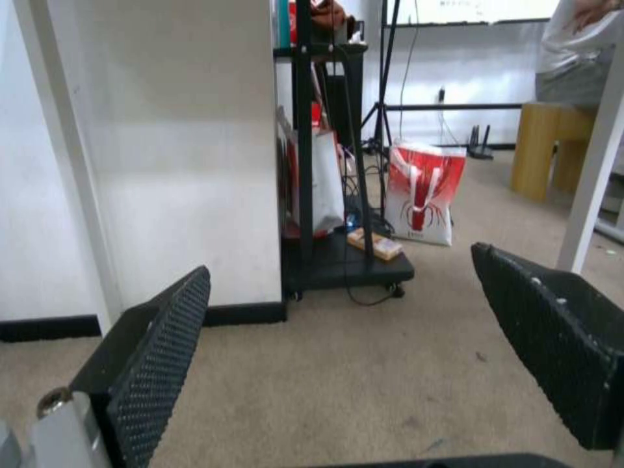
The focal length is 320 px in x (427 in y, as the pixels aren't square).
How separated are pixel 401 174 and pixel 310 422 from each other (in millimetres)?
899

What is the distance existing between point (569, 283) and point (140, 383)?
0.113 m

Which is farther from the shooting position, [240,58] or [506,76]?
[506,76]

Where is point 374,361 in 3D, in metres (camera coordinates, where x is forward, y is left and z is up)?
(0.795, -0.154, -0.226)

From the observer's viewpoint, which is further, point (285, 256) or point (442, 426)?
point (285, 256)

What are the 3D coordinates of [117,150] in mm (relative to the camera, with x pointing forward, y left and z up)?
(747, 462, 162)

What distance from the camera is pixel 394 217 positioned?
136.0cm

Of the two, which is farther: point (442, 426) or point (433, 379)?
point (433, 379)

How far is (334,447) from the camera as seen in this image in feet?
2.003

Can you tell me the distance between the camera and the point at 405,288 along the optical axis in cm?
106.7

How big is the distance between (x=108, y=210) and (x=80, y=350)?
29.9 centimetres

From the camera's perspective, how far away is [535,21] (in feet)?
8.370

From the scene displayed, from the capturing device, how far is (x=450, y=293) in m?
1.045

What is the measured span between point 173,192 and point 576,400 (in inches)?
32.73

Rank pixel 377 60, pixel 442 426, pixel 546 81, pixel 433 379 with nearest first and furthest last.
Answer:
1. pixel 442 426
2. pixel 433 379
3. pixel 546 81
4. pixel 377 60

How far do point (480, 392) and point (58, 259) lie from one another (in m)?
1.063

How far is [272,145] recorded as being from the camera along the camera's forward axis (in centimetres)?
78.4

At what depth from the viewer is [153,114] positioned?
73.3 centimetres

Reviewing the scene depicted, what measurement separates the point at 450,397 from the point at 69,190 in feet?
2.942

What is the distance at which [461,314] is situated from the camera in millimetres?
952

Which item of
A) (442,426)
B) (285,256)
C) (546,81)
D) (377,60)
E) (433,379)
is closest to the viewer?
(442,426)

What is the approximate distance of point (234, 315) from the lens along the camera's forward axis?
0.899 meters

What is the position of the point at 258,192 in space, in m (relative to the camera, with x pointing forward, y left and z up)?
(0.813, 0.138, 0.092)
